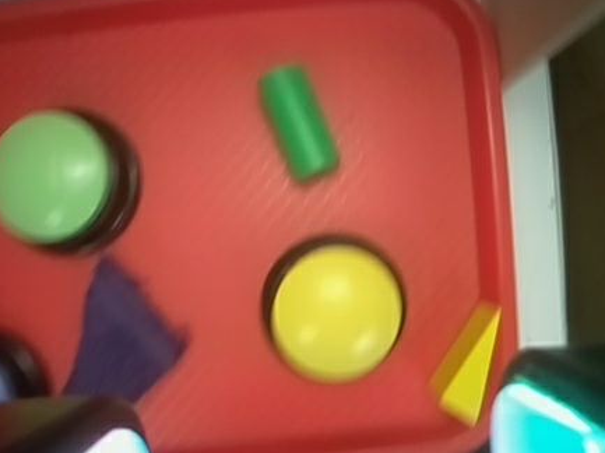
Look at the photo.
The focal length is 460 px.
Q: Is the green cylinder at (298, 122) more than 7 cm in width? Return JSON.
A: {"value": false}
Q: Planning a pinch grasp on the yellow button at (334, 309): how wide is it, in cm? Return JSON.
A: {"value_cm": 7.9}
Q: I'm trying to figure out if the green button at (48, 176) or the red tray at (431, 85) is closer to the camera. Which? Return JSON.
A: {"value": "green button"}
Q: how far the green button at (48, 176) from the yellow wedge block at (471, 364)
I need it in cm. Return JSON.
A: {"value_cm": 25.9}
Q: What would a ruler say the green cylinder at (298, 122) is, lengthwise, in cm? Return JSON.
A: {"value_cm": 6.2}
